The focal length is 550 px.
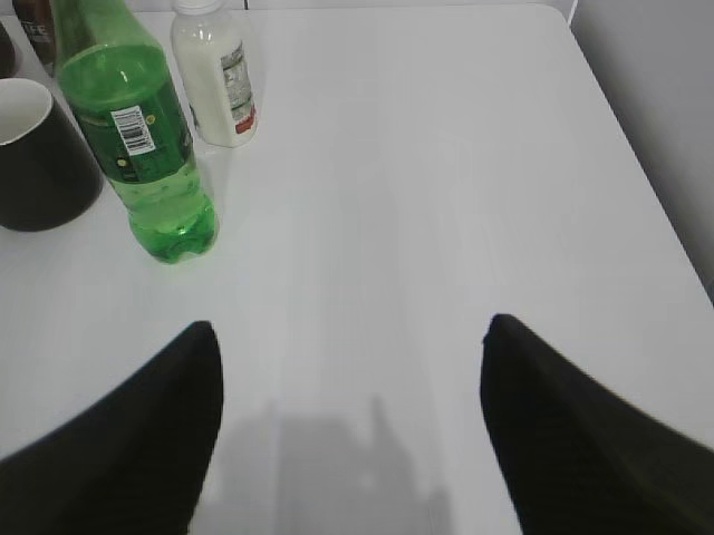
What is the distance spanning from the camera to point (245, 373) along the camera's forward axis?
352mm

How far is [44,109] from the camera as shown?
411mm

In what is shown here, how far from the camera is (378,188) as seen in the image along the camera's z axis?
0.45 m

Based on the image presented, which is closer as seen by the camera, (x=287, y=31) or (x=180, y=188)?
(x=180, y=188)

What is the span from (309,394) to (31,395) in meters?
0.17

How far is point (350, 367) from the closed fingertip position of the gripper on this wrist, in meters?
0.24

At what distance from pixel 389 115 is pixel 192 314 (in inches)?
10.06

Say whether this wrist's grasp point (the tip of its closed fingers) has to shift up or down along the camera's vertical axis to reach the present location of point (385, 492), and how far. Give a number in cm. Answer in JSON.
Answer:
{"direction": "down", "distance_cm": 11.2}

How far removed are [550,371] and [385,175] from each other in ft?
1.24

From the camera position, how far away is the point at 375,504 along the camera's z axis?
30.4 centimetres

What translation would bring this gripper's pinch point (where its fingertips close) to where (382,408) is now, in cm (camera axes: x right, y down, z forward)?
(1.5, 7.4, 21.6)

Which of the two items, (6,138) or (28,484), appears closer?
(28,484)

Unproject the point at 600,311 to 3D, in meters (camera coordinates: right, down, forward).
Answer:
(0.167, 0.045, 0.380)

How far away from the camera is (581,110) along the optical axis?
0.51m

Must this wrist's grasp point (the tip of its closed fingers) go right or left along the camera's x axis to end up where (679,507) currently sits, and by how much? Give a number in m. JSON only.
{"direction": "right", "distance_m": 0.034}

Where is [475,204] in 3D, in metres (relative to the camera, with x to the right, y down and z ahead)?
(0.094, -0.034, 0.441)

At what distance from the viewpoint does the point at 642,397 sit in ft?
1.12

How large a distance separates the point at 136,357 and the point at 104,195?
0.511 feet

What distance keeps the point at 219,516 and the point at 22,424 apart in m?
0.14

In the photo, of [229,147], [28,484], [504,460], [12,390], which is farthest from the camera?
[229,147]

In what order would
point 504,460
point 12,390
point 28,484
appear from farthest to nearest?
point 12,390 > point 504,460 > point 28,484

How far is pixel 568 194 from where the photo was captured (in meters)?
0.45

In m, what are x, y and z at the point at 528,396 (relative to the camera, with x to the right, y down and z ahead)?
(0.029, 0.025, 0.093)

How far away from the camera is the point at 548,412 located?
0.09m

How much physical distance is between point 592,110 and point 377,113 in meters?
0.20

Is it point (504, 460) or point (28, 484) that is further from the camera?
point (504, 460)

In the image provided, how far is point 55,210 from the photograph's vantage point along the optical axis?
0.41 meters
